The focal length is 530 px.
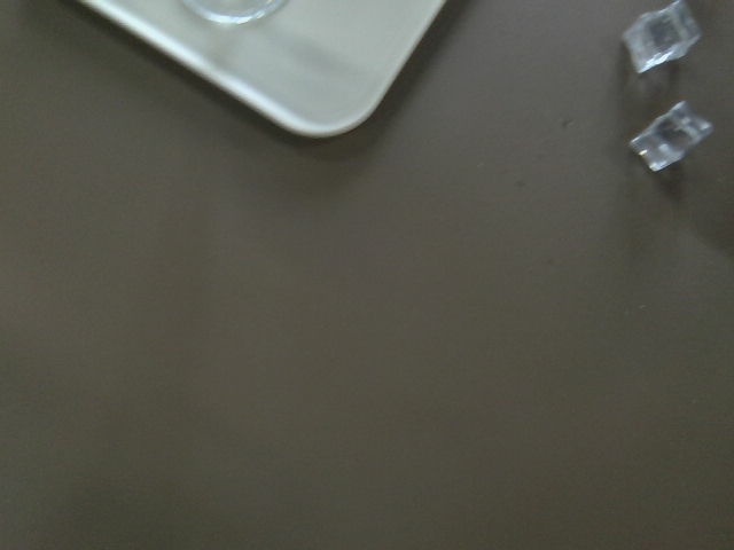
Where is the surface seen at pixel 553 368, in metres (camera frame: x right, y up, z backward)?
(0.090, -0.044, -0.260)

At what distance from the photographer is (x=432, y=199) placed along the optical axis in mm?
274

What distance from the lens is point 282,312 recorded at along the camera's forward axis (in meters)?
0.269

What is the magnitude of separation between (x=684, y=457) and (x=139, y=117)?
1.063 feet

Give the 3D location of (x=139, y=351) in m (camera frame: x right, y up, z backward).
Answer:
(-0.115, -0.037, -0.269)

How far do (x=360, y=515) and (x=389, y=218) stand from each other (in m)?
0.145

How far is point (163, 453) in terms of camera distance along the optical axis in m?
0.261

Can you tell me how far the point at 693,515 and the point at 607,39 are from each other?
0.797ft

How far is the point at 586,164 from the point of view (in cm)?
27.6

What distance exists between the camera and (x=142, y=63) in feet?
0.957

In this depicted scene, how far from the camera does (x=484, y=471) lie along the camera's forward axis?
0.254 metres

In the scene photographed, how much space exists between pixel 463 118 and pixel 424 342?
12.0 cm

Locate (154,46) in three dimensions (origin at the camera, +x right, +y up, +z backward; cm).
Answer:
(-11.7, 12.8, -29.3)

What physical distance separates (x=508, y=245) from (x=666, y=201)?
0.084 meters

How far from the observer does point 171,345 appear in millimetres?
269

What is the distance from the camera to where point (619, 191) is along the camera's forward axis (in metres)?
0.273

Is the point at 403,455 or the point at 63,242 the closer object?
the point at 403,455

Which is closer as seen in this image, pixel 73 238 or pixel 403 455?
pixel 403 455

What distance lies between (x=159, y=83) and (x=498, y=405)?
0.805ft

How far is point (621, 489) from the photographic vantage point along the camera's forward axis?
0.250 metres

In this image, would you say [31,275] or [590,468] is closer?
[590,468]
